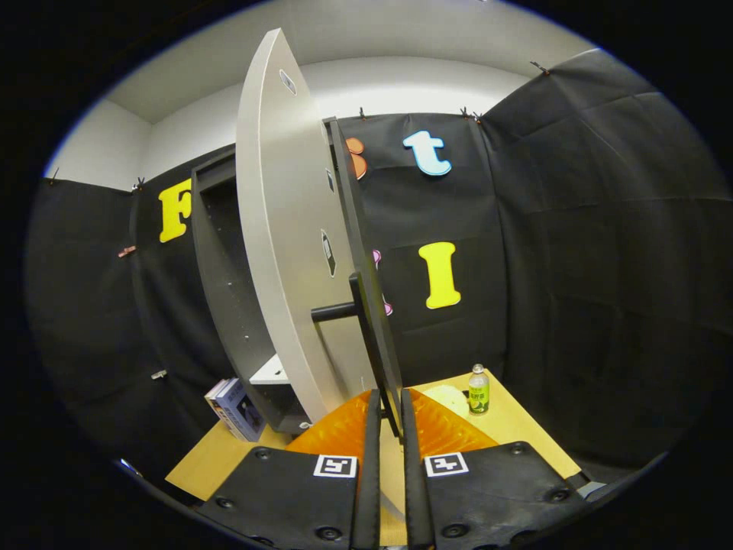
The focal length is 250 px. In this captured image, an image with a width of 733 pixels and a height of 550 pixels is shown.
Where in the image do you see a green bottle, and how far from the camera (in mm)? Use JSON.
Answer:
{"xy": [479, 389], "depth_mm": 541}

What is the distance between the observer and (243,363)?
0.51m

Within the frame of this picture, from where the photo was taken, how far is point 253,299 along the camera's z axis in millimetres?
649

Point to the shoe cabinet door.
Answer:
[291,251]

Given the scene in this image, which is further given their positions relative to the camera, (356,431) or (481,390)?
(481,390)

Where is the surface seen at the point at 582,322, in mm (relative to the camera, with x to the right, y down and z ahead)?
(717, 177, 593)

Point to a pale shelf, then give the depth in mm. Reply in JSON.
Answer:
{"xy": [271, 372], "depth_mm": 536}

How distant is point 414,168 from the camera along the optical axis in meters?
0.91

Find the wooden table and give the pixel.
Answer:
[215,463]

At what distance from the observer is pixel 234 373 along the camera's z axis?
0.87 metres

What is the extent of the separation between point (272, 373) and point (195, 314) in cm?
59.1

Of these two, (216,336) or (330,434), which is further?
(216,336)

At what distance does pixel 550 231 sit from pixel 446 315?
565mm

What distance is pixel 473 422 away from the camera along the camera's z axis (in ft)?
1.75

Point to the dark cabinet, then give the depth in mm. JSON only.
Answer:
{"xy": [224, 290], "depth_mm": 530}

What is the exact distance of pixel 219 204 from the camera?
558mm

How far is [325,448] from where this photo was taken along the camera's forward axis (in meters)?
0.07

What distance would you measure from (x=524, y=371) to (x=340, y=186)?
3.829ft

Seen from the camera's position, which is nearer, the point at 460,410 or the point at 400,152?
the point at 460,410

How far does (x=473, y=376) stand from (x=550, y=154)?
0.86 metres

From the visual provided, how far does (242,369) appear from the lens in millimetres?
500

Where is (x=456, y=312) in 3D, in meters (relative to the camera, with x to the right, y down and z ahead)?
(0.371, 0.178, 0.973)
